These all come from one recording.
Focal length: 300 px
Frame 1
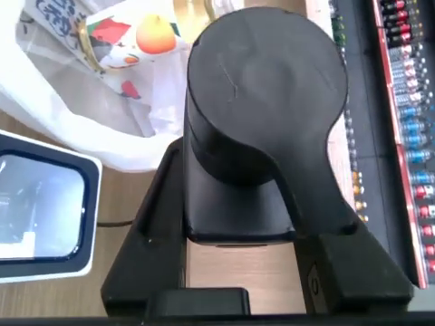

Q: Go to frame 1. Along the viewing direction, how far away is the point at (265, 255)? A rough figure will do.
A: approx. 37 cm
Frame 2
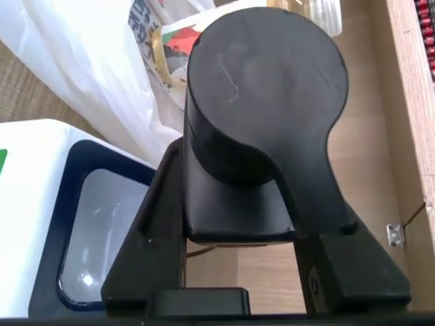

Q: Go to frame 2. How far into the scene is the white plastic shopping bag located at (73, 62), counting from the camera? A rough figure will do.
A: approx. 17 cm
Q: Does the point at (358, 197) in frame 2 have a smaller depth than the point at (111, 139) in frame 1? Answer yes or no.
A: no
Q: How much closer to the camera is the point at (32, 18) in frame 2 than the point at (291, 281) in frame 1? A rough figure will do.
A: 19 cm
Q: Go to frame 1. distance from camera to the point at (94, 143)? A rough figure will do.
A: approx. 29 cm
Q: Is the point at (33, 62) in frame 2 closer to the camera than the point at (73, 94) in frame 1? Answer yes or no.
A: yes
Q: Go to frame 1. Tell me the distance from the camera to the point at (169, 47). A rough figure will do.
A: approx. 35 cm
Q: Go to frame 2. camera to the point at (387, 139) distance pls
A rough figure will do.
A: approx. 37 cm
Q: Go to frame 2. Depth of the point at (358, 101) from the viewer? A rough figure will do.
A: approx. 40 cm
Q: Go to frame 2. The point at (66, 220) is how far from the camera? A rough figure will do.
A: approx. 14 cm
